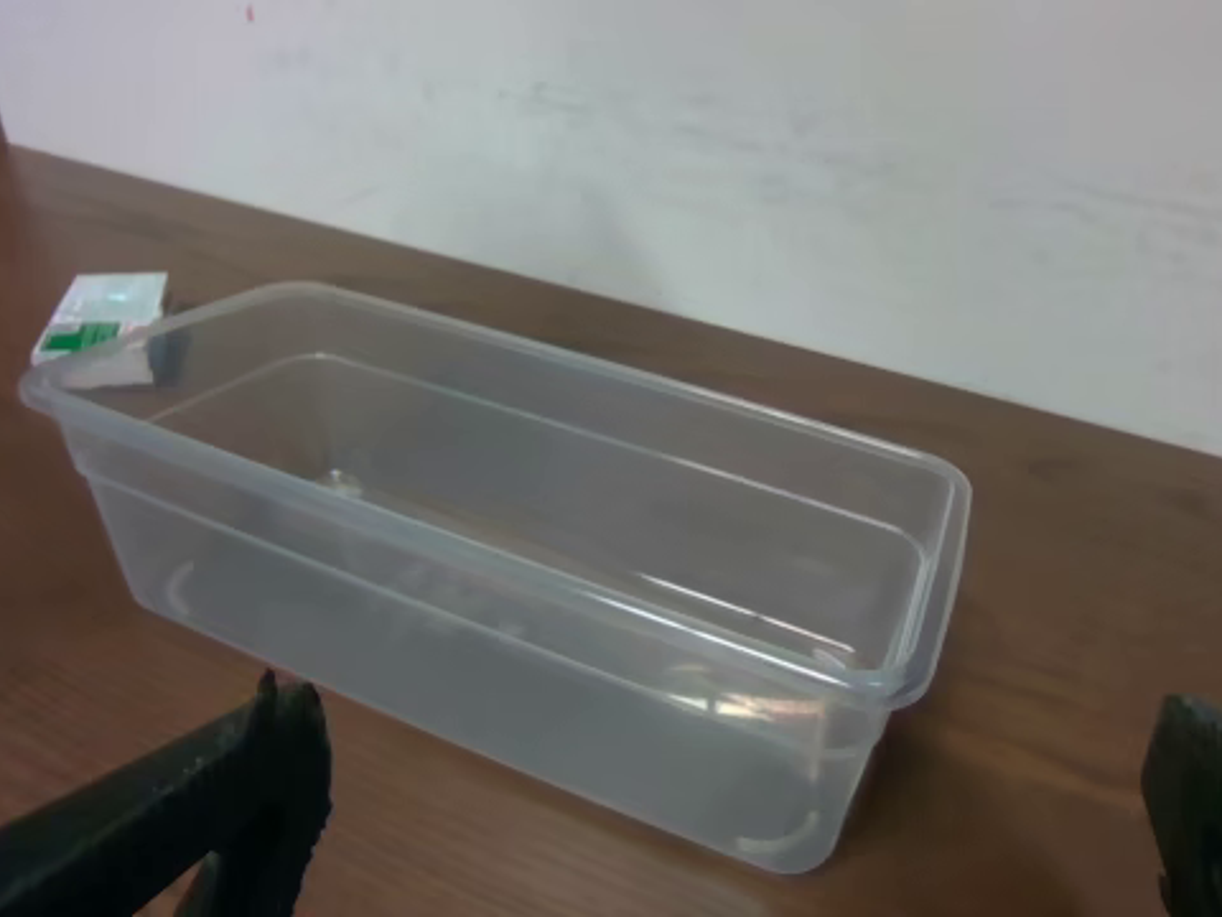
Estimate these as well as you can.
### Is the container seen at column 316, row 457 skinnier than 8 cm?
No.

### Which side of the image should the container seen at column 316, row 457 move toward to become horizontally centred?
right

